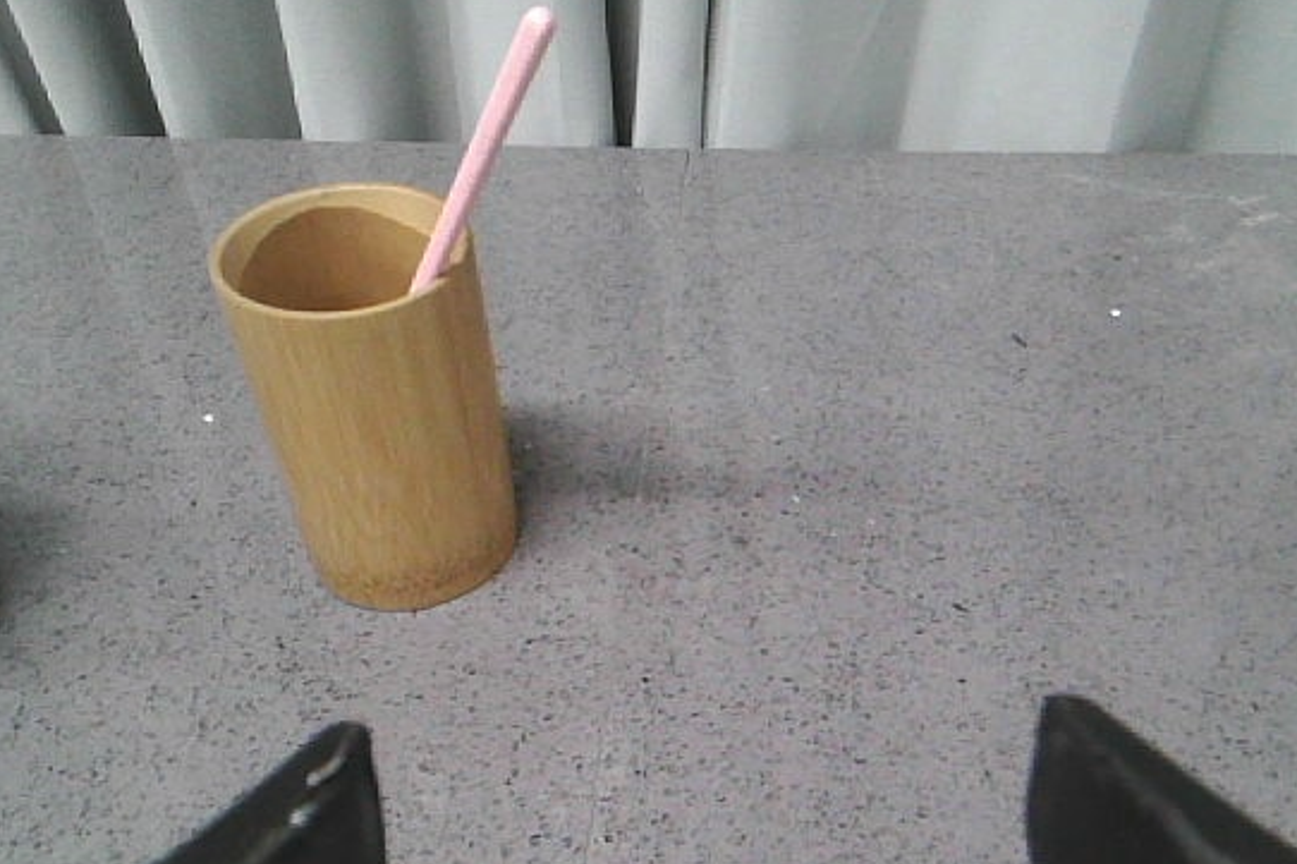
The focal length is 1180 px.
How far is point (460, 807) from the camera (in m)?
0.365
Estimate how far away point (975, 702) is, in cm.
39.3
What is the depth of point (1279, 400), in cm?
51.0
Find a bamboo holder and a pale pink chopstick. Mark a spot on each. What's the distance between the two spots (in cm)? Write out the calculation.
Bamboo holder: at (372, 376), depth: about 35.1 cm
Pale pink chopstick: at (537, 29), depth: about 28.7 cm
Offset across the image: about 9.8 cm
Depth offset = 35.1 - 28.7 = 6.4 cm
Distance = sqrt(offset across the image^2 + depth offset^2) = sqrt(9.8^2 + 6.4^2) = 11.7 cm
